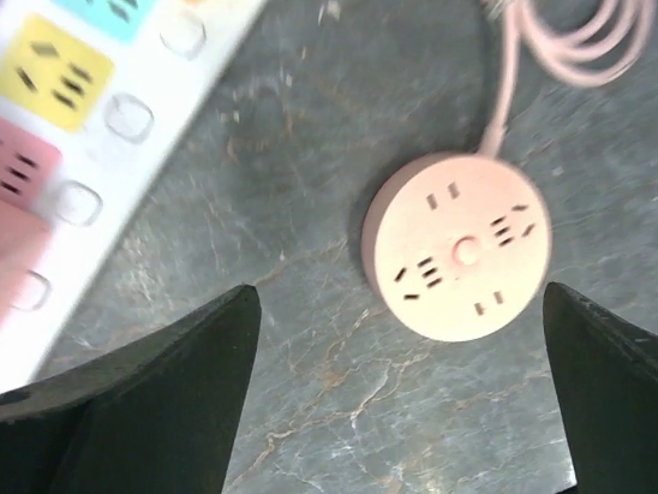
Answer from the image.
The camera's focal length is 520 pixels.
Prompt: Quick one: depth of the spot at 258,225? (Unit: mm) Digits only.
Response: 277

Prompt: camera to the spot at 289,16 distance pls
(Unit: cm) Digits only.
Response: 25.7

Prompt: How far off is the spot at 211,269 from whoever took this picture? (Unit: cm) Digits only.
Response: 27.8

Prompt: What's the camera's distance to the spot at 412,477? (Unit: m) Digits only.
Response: 0.325

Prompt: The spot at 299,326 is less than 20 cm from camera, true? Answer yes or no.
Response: No.

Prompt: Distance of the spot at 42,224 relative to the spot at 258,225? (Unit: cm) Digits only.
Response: 9.3

